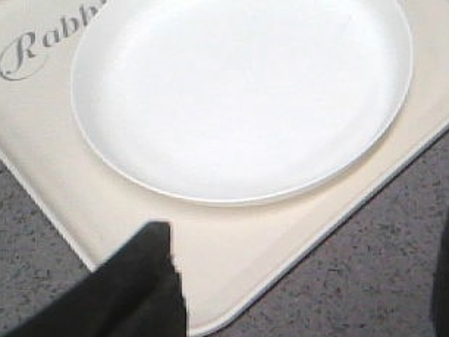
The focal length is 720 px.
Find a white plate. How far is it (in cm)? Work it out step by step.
Position in the image: (244, 71)
Endpoints: (72, 72), (411, 72)
Apparent size = 411 - 72 = 339 px
True size ≈ 18.2 cm
Distance from the camera = focal length * true size / apparent size = 720 * 18.2 / 339 = 38.7 cm
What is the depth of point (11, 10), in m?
0.446
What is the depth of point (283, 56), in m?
0.406
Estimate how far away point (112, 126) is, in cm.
37.8
